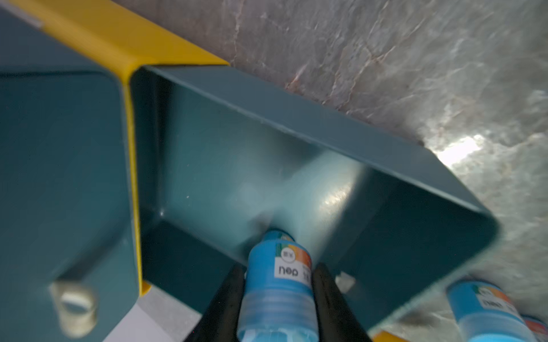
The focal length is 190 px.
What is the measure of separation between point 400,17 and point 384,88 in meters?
0.031

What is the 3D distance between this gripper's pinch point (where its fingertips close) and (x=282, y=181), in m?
0.075

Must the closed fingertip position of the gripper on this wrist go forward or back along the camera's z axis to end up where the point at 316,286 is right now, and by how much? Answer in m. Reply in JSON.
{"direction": "back", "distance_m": 0.024}

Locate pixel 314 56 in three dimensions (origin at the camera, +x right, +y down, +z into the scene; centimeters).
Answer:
(2.4, -6.2, 11.4)

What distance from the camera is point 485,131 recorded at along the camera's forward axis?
0.101 meters

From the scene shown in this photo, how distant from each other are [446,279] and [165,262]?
214mm

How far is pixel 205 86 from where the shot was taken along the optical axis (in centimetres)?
7.9

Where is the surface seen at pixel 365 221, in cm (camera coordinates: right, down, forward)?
(6.9, 3.9, 14.6)

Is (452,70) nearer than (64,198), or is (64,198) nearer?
(64,198)

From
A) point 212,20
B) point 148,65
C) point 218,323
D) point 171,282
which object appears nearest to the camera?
point 218,323

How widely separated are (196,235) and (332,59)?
0.212 metres

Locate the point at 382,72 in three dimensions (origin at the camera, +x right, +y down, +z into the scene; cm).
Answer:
(6.0, -4.9, 10.6)

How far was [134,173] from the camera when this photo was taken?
97 millimetres

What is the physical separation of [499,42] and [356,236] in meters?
0.130

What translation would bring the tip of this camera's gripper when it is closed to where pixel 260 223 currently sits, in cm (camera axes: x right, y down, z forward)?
(-1.4, 0.1, 9.1)

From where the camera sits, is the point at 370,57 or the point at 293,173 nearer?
the point at 370,57

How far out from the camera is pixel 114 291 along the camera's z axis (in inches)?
5.04

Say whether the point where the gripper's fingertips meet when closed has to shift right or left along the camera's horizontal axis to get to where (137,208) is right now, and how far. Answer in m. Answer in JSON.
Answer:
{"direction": "left", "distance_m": 0.081}

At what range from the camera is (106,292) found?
119mm

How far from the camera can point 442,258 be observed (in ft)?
0.231

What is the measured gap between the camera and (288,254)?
0.078 meters

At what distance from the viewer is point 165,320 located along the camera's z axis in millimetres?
408

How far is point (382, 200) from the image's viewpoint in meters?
0.135

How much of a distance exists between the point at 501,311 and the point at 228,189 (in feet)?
0.662

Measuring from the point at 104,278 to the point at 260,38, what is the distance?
0.538 ft

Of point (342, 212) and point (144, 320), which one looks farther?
point (144, 320)

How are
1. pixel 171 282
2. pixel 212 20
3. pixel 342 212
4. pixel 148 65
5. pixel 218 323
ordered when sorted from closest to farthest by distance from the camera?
pixel 218 323 < pixel 148 65 < pixel 212 20 < pixel 342 212 < pixel 171 282
